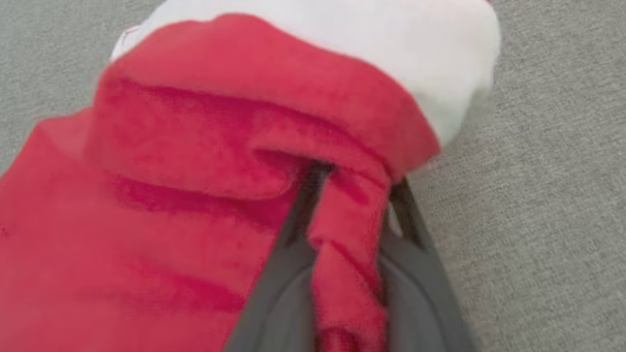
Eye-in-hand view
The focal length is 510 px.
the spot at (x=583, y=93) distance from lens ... 0.18 m
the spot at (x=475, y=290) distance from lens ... 0.16 m
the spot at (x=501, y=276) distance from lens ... 0.16 m
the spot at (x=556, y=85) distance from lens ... 0.18 m
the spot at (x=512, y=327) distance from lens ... 0.15 m
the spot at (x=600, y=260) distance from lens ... 0.15 m
